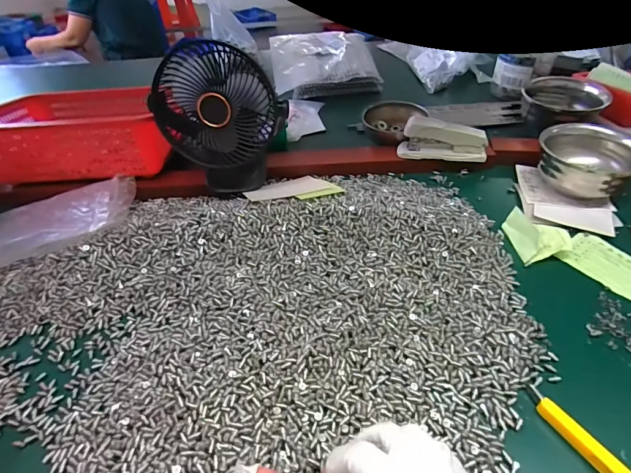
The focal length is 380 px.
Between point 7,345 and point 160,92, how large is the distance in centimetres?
32.4

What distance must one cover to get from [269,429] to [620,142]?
0.55 metres

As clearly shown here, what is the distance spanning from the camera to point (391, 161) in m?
0.61

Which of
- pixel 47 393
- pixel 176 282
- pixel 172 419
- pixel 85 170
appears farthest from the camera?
pixel 85 170

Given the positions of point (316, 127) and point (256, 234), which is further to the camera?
point (316, 127)

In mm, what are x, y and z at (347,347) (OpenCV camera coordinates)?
(31, 105, 359)

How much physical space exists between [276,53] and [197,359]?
2.457ft

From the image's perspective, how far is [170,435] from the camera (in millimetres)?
308

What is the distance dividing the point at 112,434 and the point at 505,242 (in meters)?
0.45

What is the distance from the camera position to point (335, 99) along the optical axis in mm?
797

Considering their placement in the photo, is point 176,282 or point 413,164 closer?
point 176,282

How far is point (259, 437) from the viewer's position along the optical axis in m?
0.30

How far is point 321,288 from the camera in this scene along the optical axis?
1.374ft

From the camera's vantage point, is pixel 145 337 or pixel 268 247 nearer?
pixel 145 337

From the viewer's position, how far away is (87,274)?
0.43 meters

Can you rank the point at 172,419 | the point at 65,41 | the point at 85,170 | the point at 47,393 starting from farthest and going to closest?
the point at 65,41 → the point at 85,170 → the point at 47,393 → the point at 172,419

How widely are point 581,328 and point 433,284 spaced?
0.473ft

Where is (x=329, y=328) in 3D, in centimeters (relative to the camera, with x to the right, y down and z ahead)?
(1.4, 9.2, 37.7)

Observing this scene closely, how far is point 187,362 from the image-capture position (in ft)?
1.16

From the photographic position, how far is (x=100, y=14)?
6.306 ft

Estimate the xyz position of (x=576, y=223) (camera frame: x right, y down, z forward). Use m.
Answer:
(0.325, -0.016, 0.471)

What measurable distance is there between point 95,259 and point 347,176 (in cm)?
35.8

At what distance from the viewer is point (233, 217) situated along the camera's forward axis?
455 mm
